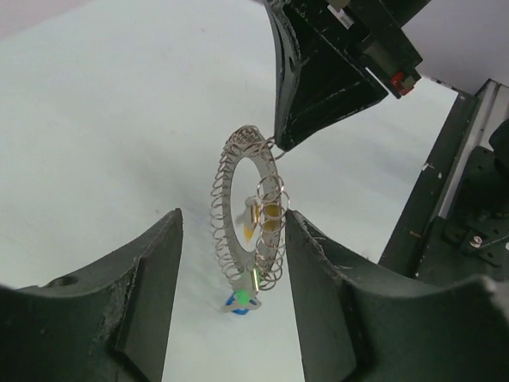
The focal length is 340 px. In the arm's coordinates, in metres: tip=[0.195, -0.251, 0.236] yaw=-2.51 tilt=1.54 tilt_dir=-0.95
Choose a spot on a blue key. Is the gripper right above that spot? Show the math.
Blue key: at (239, 311)
Spot straight below the gripper: (212, 339)
Offset right in the picture ≈ 0.027 m
Offset up in the picture ≈ 0.027 m
Picture right, in the arm's axes = (cos(yaw), sin(yaw)) = (cos(-2.51), sin(-2.51)) = (-0.807, -0.590)
Picture up, in the arm's axes = (-sin(yaw), cos(yaw)) = (0.590, -0.807)
Move = offset right × picture right + offset up × picture up = 0.027 × (-0.807, -0.590) + 0.027 × (0.590, -0.807) = (-0.006, -0.038) m
Target = tip + move = (0.195, -0.251) + (-0.006, -0.038) = (0.189, -0.289) m
Distance to move = √((-0.006)² + (-0.038)²) = 0.038 m
Lined up (within 0.02 m)? 0.038 ≥ 0.02, so no
